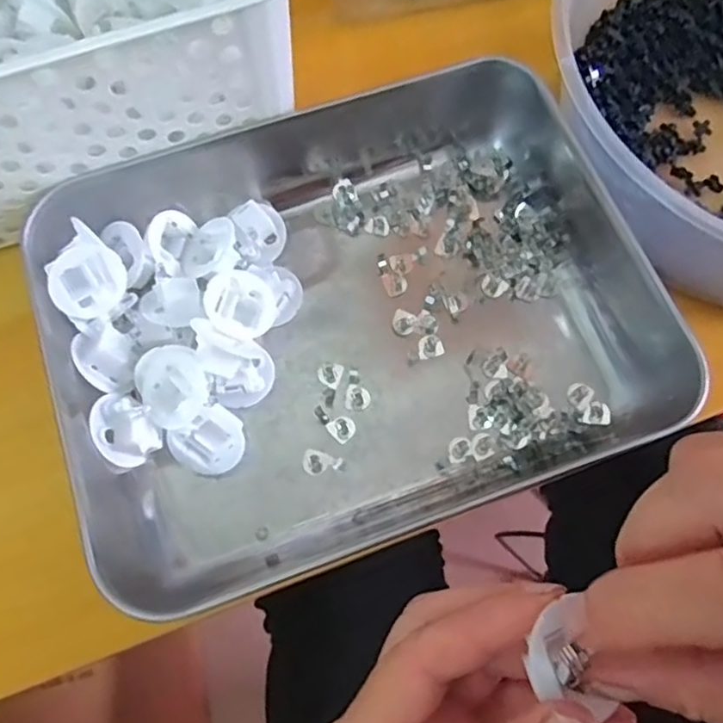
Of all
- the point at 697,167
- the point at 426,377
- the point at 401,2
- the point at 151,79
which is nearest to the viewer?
the point at 151,79

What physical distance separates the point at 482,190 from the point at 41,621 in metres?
0.304

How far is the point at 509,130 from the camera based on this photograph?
332 mm

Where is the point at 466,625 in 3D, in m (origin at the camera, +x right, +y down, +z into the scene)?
(0.029, 0.073, 0.176)

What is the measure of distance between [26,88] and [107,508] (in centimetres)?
16.0

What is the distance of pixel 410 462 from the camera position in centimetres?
29.4

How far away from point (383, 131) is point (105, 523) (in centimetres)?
23.9

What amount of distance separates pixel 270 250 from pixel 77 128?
0.325 ft

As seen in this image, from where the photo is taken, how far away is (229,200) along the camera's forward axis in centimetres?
33.2

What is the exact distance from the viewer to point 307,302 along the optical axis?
32.2 centimetres

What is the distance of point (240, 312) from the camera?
30.9 cm

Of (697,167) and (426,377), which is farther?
(697,167)

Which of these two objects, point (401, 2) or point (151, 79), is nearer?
point (151, 79)

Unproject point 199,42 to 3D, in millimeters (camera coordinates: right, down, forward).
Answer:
(-62, -122, 254)

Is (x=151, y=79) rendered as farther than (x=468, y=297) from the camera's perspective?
No

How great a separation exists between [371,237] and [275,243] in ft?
0.160

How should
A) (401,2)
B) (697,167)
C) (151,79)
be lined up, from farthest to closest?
(401,2), (697,167), (151,79)

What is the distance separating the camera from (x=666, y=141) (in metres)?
0.344

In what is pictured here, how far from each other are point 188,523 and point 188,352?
0.075 m

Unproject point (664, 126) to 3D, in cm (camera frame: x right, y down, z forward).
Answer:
(16.4, -12.8, 34.9)

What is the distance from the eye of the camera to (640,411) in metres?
0.281

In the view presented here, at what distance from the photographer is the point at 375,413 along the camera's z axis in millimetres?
300

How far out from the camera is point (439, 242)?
329 millimetres
